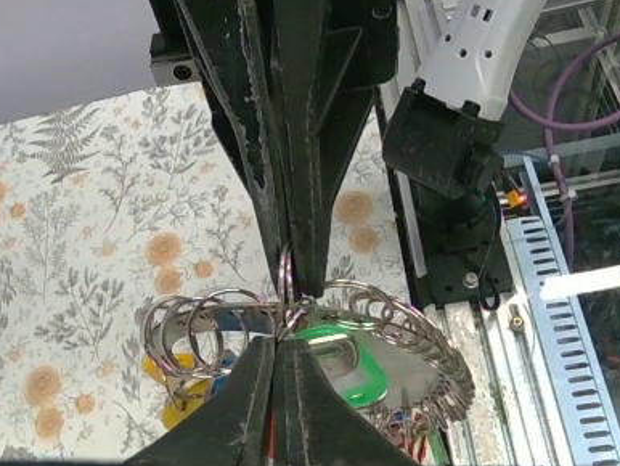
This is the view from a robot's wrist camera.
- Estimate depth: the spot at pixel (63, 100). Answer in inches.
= 33.8
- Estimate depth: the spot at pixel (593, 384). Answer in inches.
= 19.6
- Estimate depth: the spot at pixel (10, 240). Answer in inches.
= 27.8
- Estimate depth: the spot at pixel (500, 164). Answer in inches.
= 19.7
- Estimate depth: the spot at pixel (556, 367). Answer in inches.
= 20.1
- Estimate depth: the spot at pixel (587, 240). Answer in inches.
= 22.3
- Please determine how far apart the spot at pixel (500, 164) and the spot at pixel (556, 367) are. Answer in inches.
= 6.8
